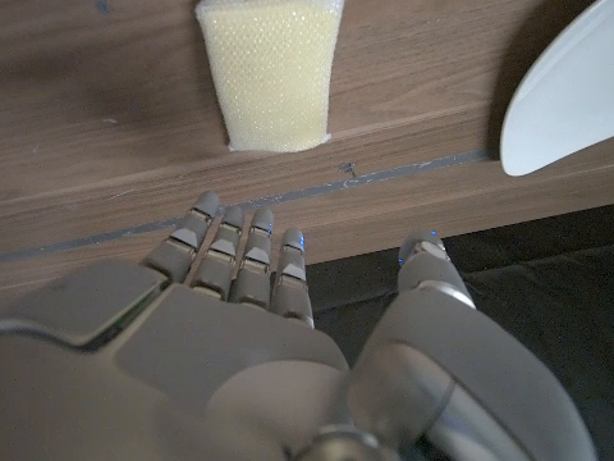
depth at the spot at <111, 92> = 163 mm
measured depth of the sponge at <270, 74> = 164 mm
Euclidean the spot at <443, 232>–the sponge at <270, 74> = 475 mm
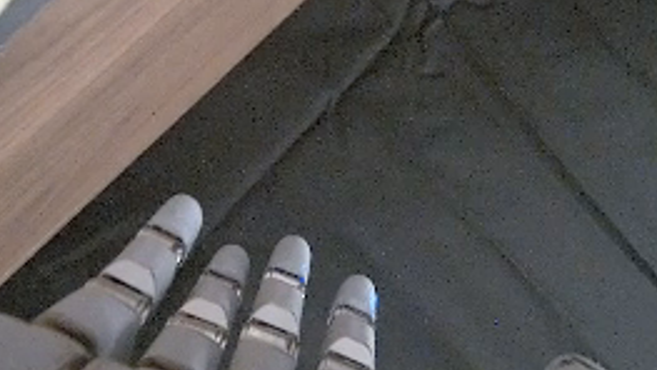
depth at the spot at <458, 166> = 458 mm
measured depth of the spot at <535, 351> = 452 mm
Euclidean the spot at <463, 346>–the spot at <458, 166> = 135 mm
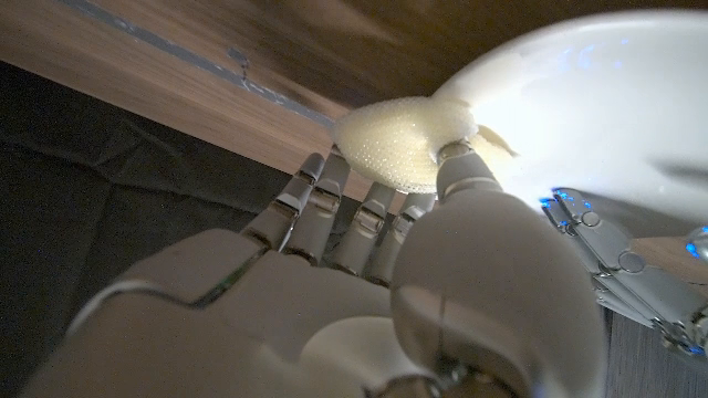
depth at the spot at <100, 255> = 385 mm
measured depth of the spot at <232, 54> = 114 mm
Euclidean the spot at <496, 23>–the spot at <100, 255> = 556 mm
